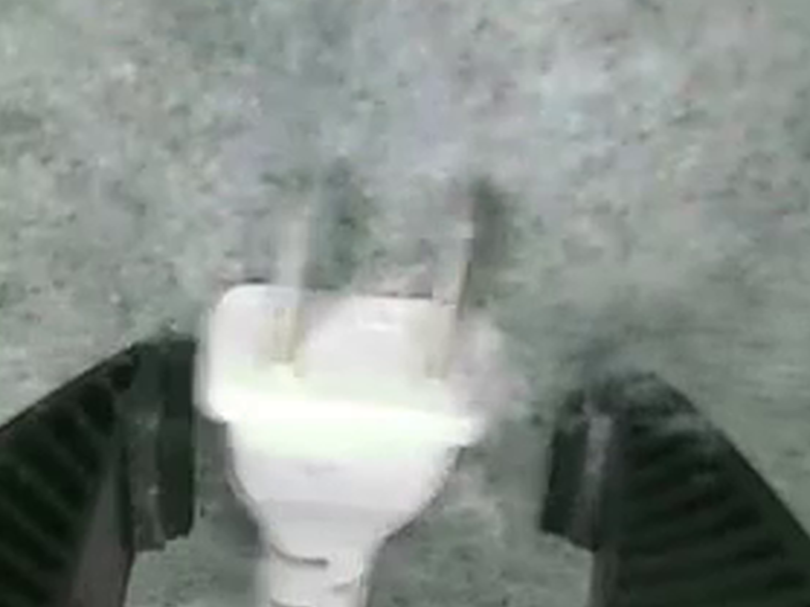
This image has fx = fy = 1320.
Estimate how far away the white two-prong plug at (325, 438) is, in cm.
12.5
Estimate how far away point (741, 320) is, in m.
0.132
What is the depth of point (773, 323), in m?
0.132
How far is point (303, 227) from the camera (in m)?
0.127
